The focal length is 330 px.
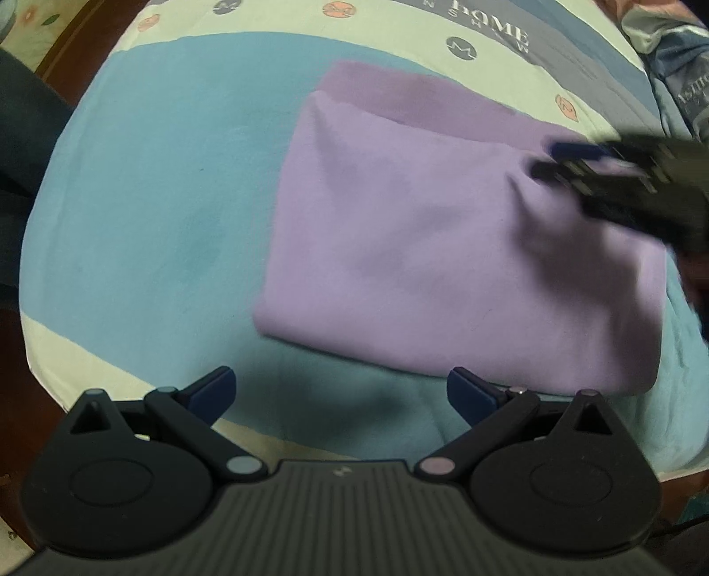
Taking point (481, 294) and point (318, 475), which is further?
point (481, 294)

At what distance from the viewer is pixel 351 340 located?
23.4cm

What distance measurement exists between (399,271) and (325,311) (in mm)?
61

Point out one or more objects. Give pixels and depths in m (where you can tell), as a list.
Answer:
- striped bedsheet (146, 212)
- folded lilac garment (452, 247): 0.241 m

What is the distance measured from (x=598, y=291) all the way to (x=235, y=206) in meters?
0.339

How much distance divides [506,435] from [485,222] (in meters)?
0.210

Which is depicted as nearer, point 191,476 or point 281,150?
point 191,476

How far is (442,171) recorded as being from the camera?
248mm

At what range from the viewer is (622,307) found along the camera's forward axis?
0.831ft

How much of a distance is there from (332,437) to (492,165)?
0.874 ft

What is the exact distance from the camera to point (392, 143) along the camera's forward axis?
24.8 centimetres

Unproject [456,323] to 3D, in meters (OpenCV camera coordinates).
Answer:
(0.080, 0.023, 0.238)

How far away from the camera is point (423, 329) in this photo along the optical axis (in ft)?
0.775

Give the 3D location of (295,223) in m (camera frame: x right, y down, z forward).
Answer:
(-0.040, -0.051, 0.242)

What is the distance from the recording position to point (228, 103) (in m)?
0.258

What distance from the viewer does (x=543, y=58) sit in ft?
0.924

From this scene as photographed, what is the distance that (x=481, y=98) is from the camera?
0.265m
